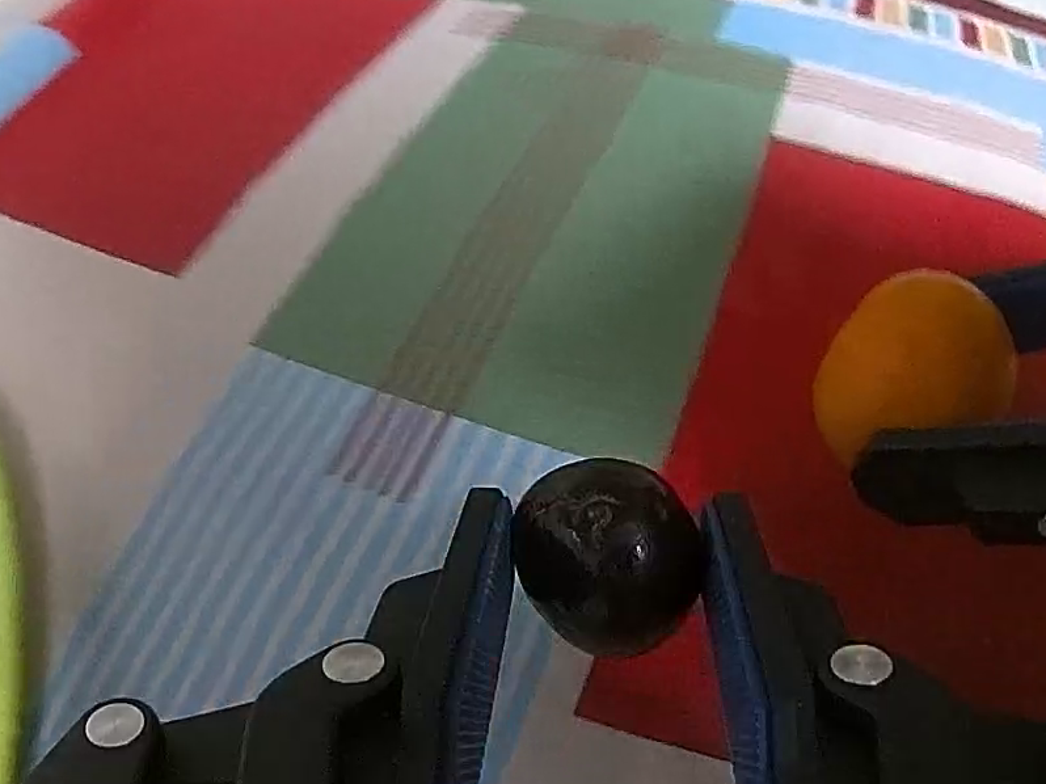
Which side of the dark round fruit at 603,540 is the stray orange fruit at 924,350 on, left or right?
A. right
B. left
A. right
Would a robot be mistaken if it reported that the stray orange fruit at 924,350 appears right of the dark round fruit at 603,540 in the camera image?
A. no
B. yes
A. no
